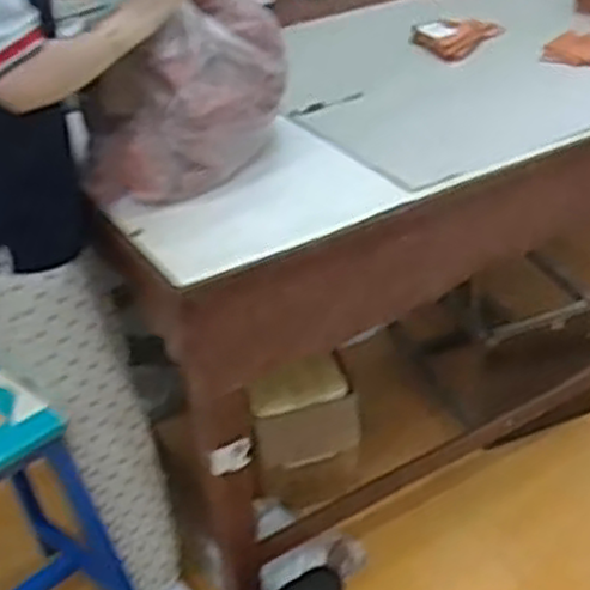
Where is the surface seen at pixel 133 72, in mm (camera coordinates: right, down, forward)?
(-230, -321, 1389)

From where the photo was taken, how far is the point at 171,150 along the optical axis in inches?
53.18

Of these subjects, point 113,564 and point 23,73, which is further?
point 113,564

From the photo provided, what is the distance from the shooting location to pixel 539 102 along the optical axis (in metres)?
1.65

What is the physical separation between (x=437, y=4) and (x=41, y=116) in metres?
1.06

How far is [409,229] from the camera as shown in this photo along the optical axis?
4.511 ft

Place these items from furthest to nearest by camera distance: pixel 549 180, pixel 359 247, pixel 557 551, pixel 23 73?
pixel 557 551 > pixel 549 180 > pixel 359 247 > pixel 23 73

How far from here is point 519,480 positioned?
70.76 inches

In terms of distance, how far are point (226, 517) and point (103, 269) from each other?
1.545ft

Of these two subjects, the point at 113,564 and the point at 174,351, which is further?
the point at 113,564

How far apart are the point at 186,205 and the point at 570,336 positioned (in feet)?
2.77

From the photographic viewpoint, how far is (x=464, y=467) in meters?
1.80

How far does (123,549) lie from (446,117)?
3.016ft

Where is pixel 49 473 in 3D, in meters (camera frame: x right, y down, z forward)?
(-0.375, 0.276, 1.469)

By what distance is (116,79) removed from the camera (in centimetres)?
139.7

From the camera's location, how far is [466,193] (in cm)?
140.5

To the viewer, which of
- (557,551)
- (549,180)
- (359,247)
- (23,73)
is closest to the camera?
(23,73)

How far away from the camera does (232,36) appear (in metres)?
1.39

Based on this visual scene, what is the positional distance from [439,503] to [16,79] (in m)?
1.08

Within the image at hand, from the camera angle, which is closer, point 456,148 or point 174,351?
point 174,351

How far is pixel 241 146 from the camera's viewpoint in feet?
4.63

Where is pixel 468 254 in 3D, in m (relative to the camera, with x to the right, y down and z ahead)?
(0.282, -0.066, 1.482)

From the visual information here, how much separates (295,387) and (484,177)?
1.777ft
